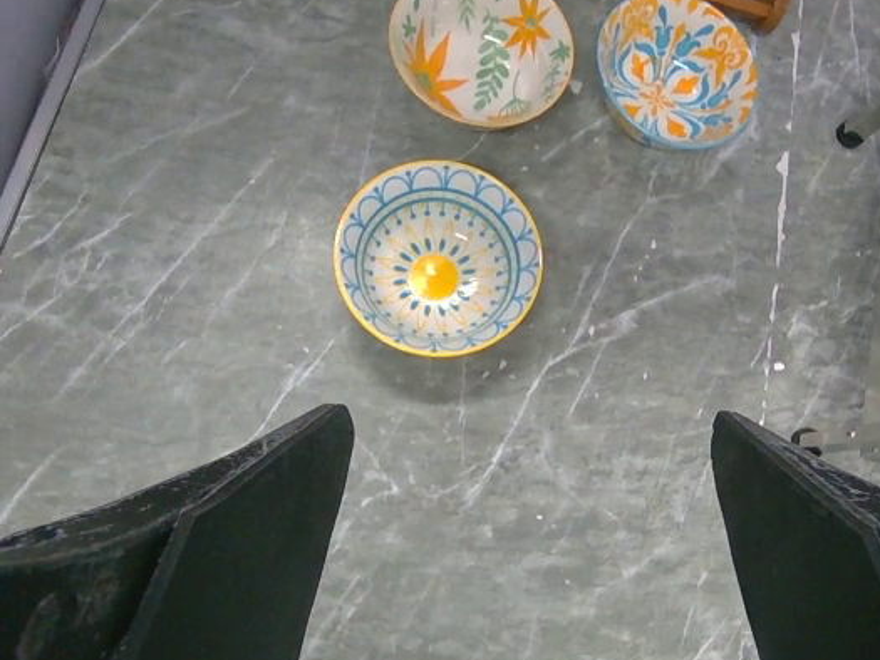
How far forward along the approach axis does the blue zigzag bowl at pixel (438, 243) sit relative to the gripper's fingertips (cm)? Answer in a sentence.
Ignoring sideways offset, the blue zigzag bowl at pixel (438, 243) is ahead of the fingertips along the tool axis by 24.9 cm.
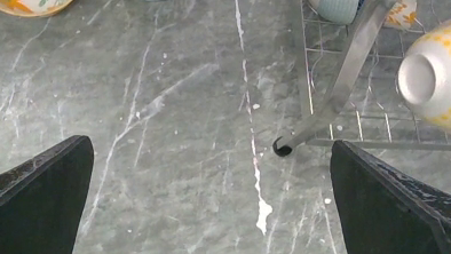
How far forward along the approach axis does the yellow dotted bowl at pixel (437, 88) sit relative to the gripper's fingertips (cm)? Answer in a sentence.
Ignoring sideways offset, the yellow dotted bowl at pixel (437, 88) is ahead of the fingertips along the tool axis by 19.7 cm.
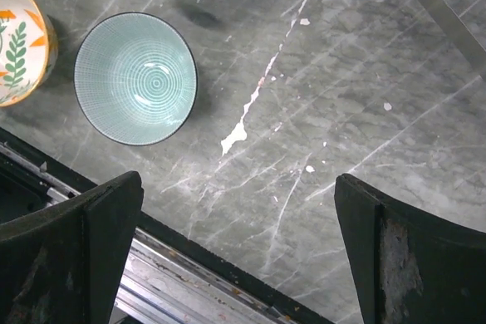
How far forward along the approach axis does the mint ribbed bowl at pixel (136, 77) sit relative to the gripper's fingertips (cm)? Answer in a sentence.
Ignoring sideways offset, the mint ribbed bowl at pixel (136, 77) is ahead of the fingertips along the tool axis by 17.1 cm.
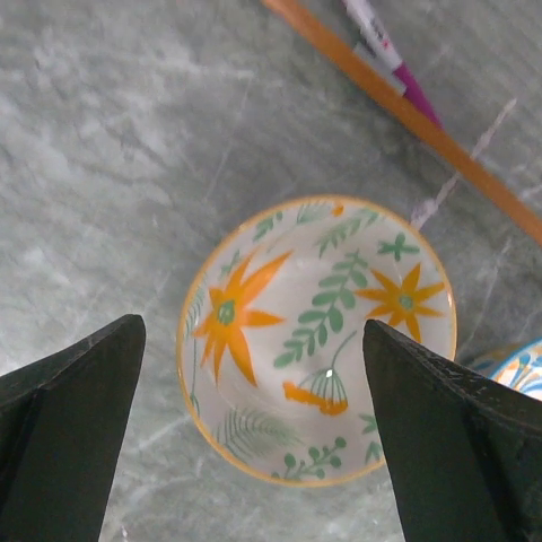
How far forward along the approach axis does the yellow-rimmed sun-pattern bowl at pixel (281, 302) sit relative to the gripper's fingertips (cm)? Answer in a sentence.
Ignoring sideways offset, the yellow-rimmed sun-pattern bowl at pixel (281, 302) is ahead of the fingertips along the tool axis by 5.0 cm.
